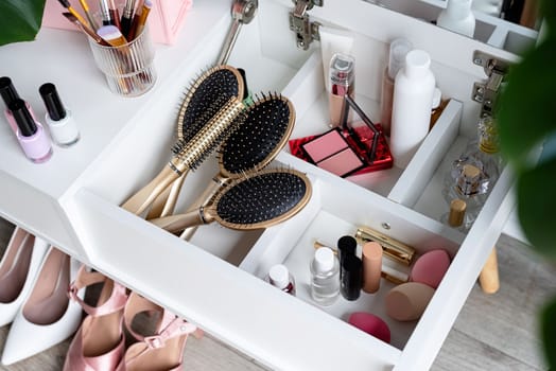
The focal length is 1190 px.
> From where this photo was taken, how far away is the oval hair brush at (249, 202)?
I'd say 1.33 m.
> Checking: how far is the white cosmetic bottle at (411, 106) from my camera right now?
I'd say 1.38 m.
> Where along the depth axis is the nail polish bottle at (30, 133), counting from the camera?
About 1.33 m.
> What depth would a depth sensor at the camera report for the spot at (253, 175)?
The camera is 1.35 m from the spot at (253, 175).
